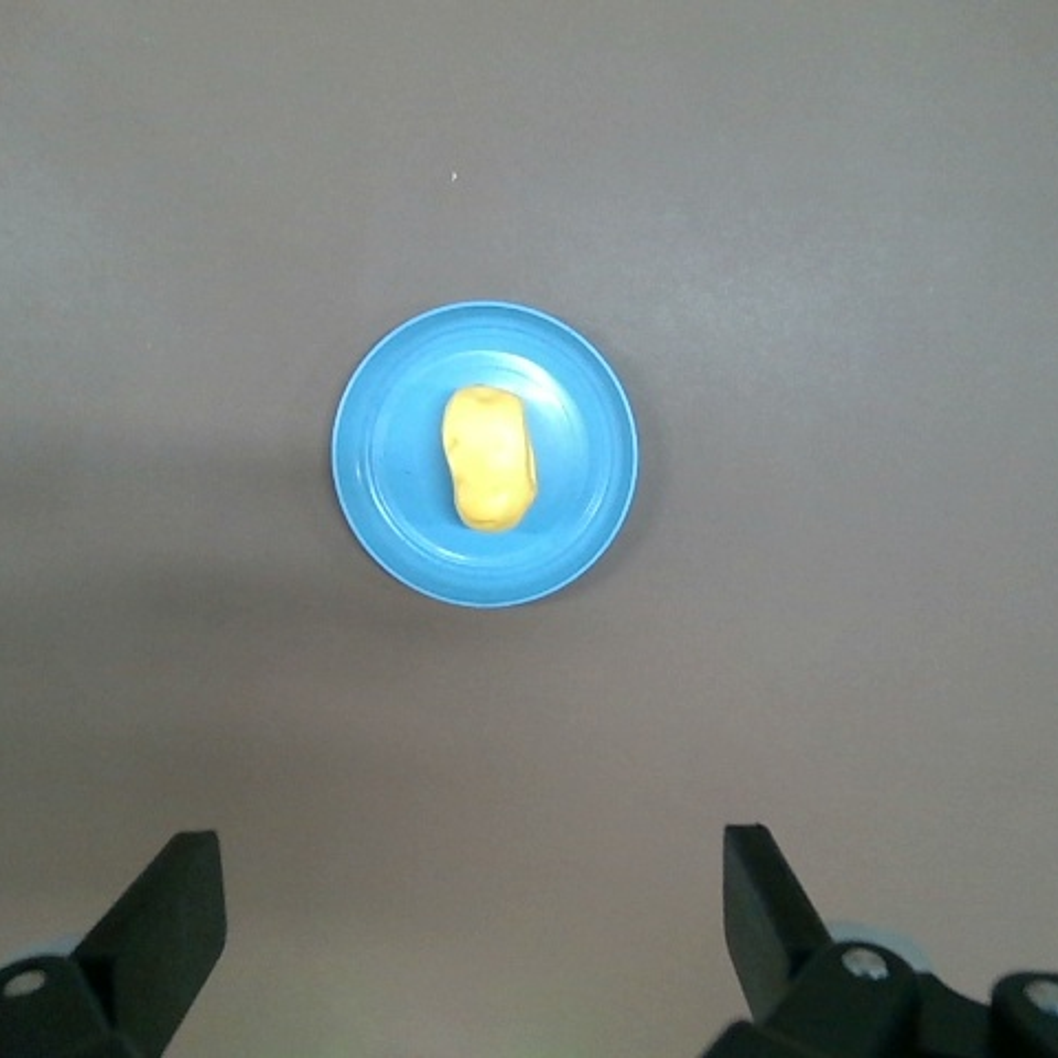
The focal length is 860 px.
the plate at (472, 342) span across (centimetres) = 19.6
